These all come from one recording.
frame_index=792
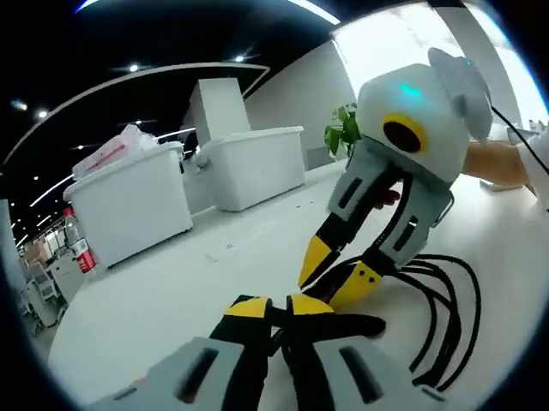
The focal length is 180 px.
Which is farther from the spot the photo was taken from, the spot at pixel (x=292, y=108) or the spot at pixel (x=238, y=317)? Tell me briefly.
The spot at pixel (x=292, y=108).
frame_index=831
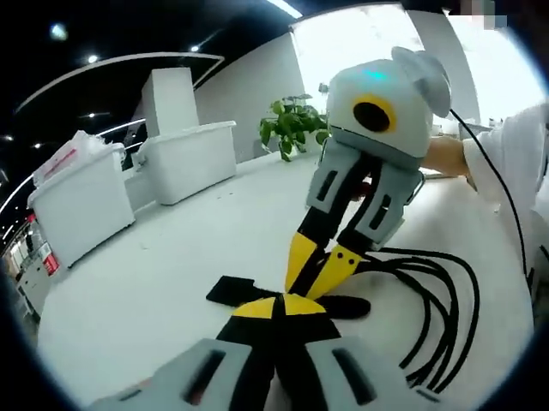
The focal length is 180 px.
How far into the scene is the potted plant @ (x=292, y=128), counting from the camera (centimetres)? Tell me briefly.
Close to 74.0 cm.
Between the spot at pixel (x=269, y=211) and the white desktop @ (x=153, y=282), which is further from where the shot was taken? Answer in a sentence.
The more distant is the spot at pixel (x=269, y=211).
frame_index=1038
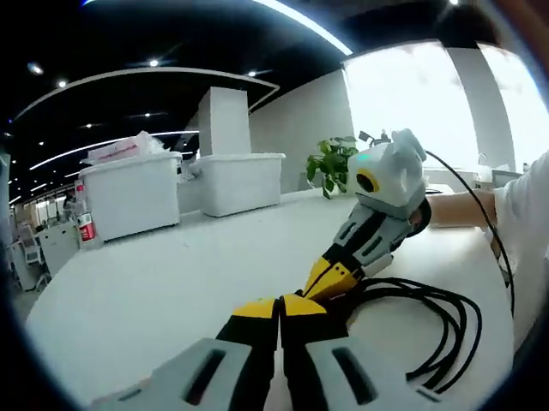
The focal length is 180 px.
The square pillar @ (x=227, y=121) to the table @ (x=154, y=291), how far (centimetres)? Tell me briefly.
Best guess: 295.0 cm.
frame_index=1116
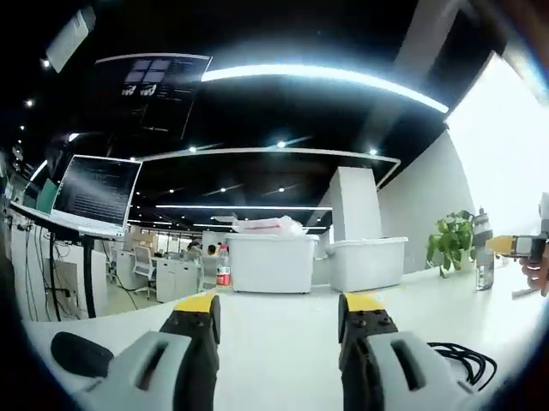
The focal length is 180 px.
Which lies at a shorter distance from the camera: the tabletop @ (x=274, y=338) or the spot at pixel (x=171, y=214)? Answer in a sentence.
The tabletop @ (x=274, y=338) is closer.
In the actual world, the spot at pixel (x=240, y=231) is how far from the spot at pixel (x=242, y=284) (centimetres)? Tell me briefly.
Best guess: 26.5 cm.
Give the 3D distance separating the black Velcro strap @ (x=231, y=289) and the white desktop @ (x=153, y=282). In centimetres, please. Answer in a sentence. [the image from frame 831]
That's roughly 12.3 cm.
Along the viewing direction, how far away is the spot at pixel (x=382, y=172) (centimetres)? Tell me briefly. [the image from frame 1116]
Looks like 353.9 cm.
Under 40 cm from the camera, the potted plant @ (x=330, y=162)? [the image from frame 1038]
Nope
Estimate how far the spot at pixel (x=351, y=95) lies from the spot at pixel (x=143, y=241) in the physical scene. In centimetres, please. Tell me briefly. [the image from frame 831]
Around 43.1 cm, point to point.
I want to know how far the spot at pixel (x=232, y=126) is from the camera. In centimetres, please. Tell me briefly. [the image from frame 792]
Roughly 252.1 cm from the viewpoint.
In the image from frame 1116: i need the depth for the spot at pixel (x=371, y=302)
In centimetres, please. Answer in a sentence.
It's about 8.4 cm away.
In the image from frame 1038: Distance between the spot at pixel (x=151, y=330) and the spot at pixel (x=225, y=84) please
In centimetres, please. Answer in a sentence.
That's roughly 369.5 cm.
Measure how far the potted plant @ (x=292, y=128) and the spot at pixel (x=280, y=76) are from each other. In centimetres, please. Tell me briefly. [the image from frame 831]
Looks like 215.8 cm.
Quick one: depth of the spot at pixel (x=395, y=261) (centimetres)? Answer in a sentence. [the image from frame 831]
It's about 13.0 cm away.
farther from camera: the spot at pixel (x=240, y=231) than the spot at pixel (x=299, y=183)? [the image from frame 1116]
Nope
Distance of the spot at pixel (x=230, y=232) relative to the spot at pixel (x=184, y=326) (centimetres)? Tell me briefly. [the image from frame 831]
Around 16.8 cm, point to point.
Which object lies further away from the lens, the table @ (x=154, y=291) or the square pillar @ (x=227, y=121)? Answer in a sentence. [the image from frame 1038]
The square pillar is the more distant one.
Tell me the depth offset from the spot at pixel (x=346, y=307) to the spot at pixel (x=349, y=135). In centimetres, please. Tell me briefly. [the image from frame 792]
Approximately 56.5 cm.
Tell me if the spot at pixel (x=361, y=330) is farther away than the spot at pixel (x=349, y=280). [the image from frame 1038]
Nope
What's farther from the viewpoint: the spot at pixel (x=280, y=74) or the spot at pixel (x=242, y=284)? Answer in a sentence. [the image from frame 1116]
That would be the spot at pixel (x=280, y=74).
